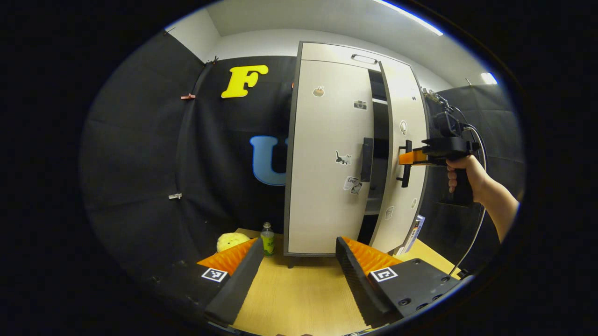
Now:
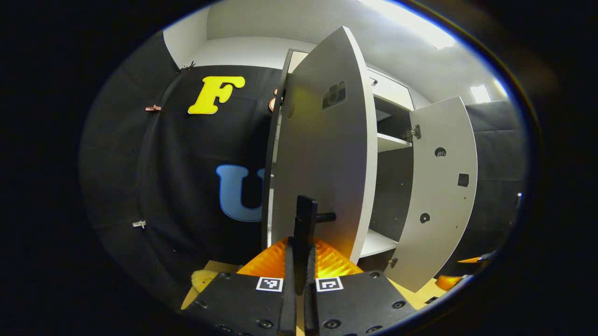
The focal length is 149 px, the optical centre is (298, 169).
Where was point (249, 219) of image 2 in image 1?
[278, 183]
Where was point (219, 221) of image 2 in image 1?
[251, 186]
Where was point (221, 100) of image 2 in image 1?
[250, 85]
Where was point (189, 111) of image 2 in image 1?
[222, 96]
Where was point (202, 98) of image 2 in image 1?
[232, 84]
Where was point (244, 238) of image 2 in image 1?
[272, 200]
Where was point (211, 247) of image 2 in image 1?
[242, 212]
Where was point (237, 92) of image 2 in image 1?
[263, 78]
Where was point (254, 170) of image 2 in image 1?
[283, 139]
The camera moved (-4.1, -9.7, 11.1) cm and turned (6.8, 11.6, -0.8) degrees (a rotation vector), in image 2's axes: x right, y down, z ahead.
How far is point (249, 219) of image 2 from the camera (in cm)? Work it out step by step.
Match in image 1: (278, 183)
Lens distortion: too large to triangulate
Depth by eye ≈ 66.9 cm
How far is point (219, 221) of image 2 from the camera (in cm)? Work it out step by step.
Match in image 1: (251, 186)
Lens distortion: too large to triangulate
Depth by eye ≈ 63.8 cm
